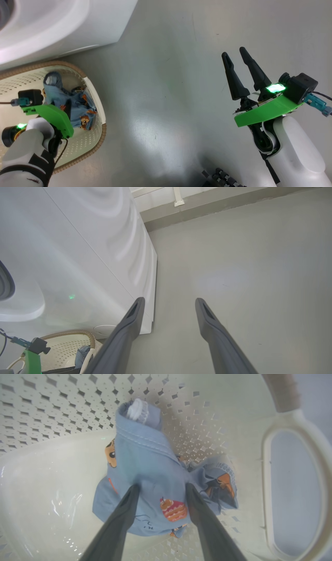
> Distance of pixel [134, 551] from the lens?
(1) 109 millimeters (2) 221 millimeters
2
